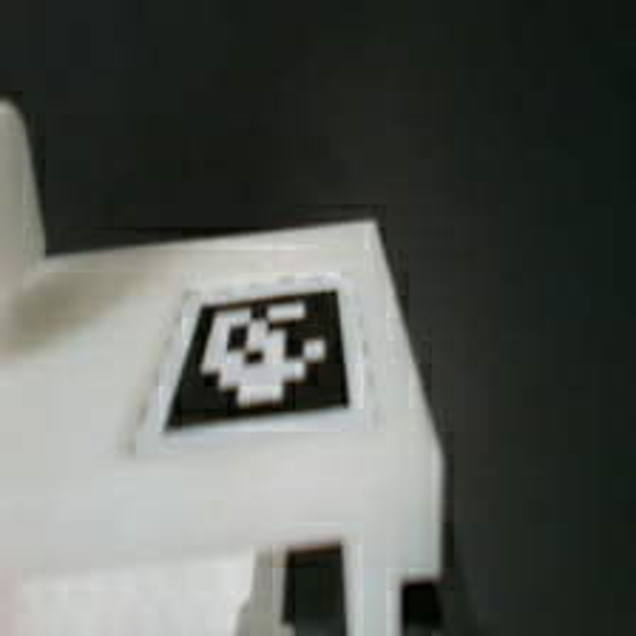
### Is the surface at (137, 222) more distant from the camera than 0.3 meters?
no

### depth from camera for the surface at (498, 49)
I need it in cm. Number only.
13.3

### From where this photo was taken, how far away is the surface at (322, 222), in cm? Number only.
14.0

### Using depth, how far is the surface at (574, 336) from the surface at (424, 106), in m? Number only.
0.073

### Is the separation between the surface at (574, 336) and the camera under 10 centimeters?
no

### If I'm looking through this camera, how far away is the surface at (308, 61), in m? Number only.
0.129

